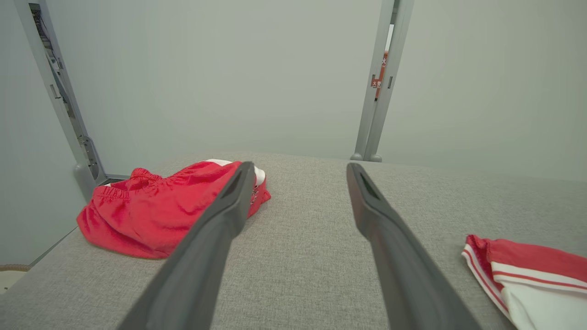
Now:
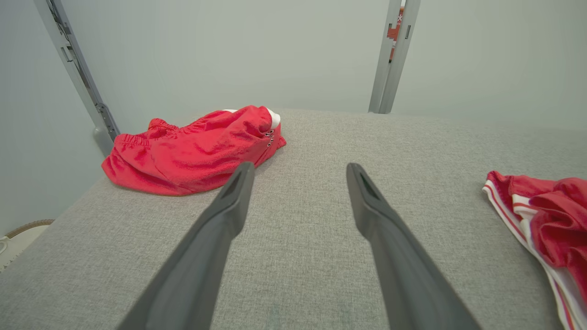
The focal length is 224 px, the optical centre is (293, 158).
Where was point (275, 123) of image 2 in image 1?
[260, 180]
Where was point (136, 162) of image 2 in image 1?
[113, 219]
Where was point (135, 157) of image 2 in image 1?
[113, 214]
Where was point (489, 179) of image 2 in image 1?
[467, 243]
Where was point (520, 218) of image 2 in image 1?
[500, 287]
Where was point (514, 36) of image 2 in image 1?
[488, 87]
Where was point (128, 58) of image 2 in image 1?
[118, 94]
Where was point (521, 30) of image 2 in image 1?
[493, 83]
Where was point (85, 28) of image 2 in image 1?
[78, 63]
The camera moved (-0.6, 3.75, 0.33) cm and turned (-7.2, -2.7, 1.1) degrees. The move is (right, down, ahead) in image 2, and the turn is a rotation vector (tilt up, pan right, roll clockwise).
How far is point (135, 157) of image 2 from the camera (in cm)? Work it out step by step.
In image 1: (113, 214)
Lens distortion: small
Without the rotation = (113, 214) rotated by (7.2, 2.7, -1.1) degrees = (134, 187)
Shift in y = 187 − 157 = 30 px
Pixels from centre = 187 − 158 = 29 px
Depth = (focal length × move down − pixels from centre × move ahead) / shift = (224 × 3.75 − 29 × 0.33) / 30 = (840 − 9.57) / 30 = 830.43 / 30 = 27.7 cm
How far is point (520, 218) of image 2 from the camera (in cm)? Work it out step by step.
In image 1: (500, 287)
Lens distortion: too large to triangulate
Estimated depth ≈ 20.7 cm
